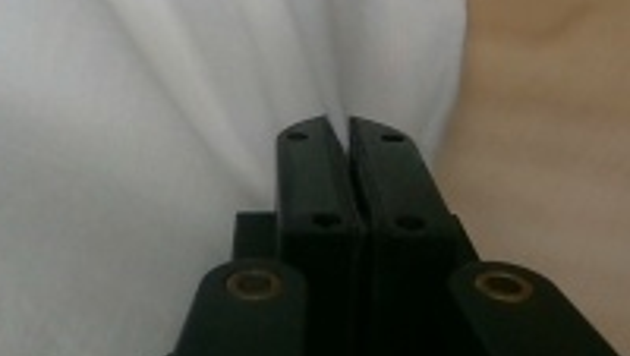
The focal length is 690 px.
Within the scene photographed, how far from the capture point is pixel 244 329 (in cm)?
6.7

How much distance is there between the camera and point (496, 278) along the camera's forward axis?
0.076m

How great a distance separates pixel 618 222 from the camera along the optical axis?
0.398 ft

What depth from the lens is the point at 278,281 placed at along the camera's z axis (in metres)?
0.074

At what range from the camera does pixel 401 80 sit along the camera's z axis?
0.128 meters

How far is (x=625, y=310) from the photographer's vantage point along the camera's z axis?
0.118 metres

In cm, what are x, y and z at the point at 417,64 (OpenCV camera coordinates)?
(1.9, -2.1, 12.8)

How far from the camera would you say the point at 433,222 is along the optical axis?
0.080 metres

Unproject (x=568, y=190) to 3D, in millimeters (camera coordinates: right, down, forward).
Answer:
(44, 2, 124)

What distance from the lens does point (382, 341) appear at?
0.080 metres

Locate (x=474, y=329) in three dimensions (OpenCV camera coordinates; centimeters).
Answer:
(1.5, 1.5, 6.8)

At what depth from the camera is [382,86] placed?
0.129m
